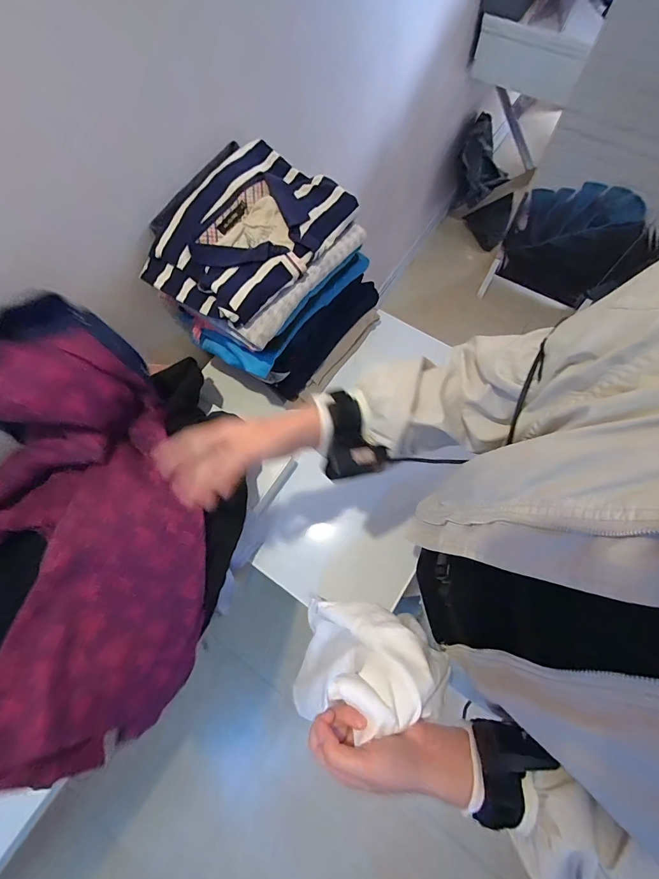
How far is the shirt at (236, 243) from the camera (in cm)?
58.5
